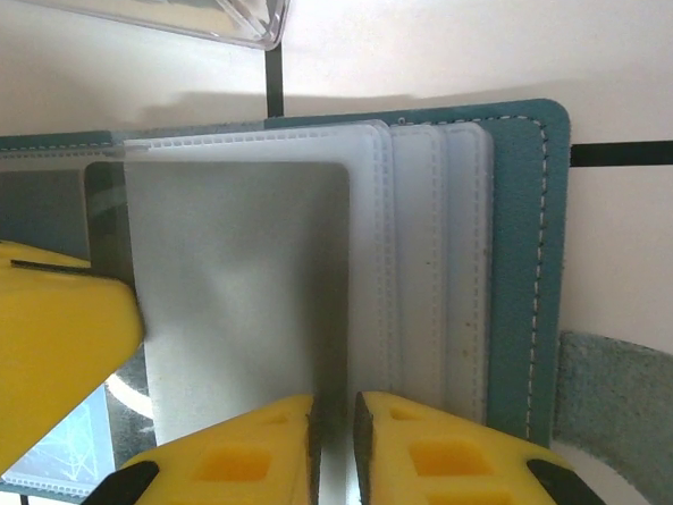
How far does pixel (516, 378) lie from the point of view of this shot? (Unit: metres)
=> 0.082 m.
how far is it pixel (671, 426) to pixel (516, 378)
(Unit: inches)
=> 1.1 in.
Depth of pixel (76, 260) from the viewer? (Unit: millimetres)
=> 106 mm.
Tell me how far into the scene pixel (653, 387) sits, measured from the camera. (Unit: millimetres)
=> 79 mm.
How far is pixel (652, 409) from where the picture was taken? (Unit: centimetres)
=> 7.9 cm.
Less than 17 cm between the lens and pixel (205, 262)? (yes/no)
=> Yes.
